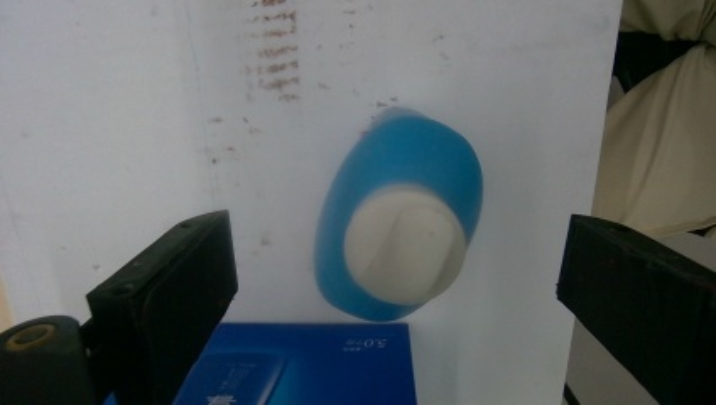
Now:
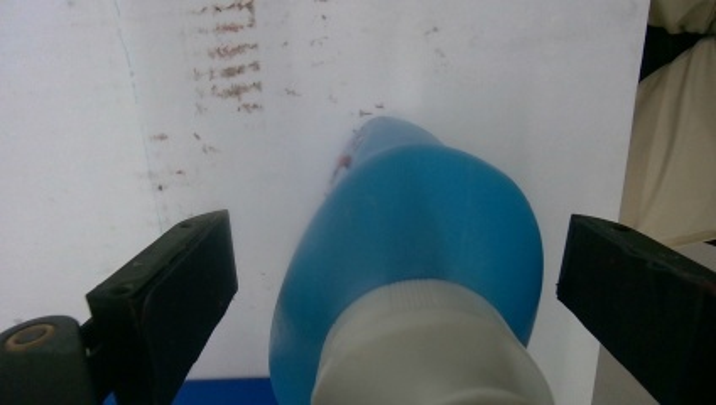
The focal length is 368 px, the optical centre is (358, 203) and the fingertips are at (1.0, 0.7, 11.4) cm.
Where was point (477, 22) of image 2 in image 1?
[475, 31]
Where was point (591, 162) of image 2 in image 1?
[571, 151]
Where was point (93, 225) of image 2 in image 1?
[159, 190]
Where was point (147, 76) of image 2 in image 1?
[209, 71]
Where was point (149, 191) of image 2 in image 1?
[205, 164]
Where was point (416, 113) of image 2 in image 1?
[424, 105]
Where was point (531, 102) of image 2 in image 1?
[519, 98]
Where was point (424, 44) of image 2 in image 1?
[432, 49]
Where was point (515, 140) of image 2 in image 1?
[506, 129]
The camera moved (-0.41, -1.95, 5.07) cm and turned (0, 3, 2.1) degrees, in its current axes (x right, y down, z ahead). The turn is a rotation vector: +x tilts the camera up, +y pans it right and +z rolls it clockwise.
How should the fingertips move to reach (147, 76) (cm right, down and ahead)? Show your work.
In image 1: (209, 71)
Lens distortion: small
Without the rotation = (209, 71) rotated by (0, -3, -2.1) degrees = (181, 74)
Disparity in x = 181 - 147 = 34 px
Pixels from centre = 181 - 358 = -177 px
Depth = (focal length * move right - pixels from centre * move ahead) / disparity = (368 * (-0.41) - (-177) * 5.07) / 34 = (-150.88 - (-897.39)) / 34 = 746.51 / 34 = 22.0 cm
Right of the camera = (x - centre x) * depth / focal length = (147 - 358) * 22.0 / 368 = -12.6 cm
Down from the camera = (y - centre y) * depth / focal length = (76 - 203) * 22.0 / 368 = -7.6 cm
From the fingertips = (right, down, depth) - fingertips = (-12.6, -7.6, 22.0) - (1.0, 0.7, 11.4) = (-13.6, -8.3, 10.6) cm
Is that point where the fingertips would close? no
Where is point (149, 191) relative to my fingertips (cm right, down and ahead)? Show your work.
In image 1: (205, 164)
Lens distortion: small
Without the rotation = (205, 164) rotated by (0, -3, -2.1) degrees = (181, 169)
Disparity in x = 181 - 149 = 32 px
Pixels from centre = 181 - 358 = -177 px
Depth = (focal length * move right - pixels from centre * move ahead) / disparity = (368 * (-0.41) - (-177) * 5.07) / 32 = (-150.88 - (-897.39)) / 32 = 746.51 / 32 = 23.3 cm
Right of the camera ~ -13.4 cm
Down from the camera ~ -0.8 cm
From the fingertips = (right, down, depth) - fingertips = (-13.4, -0.8, 23.3) - (1.0, 0.7, 11.4) = (-14.4, -1.5, 11.9) cm
Is that point where the fingertips would close? no
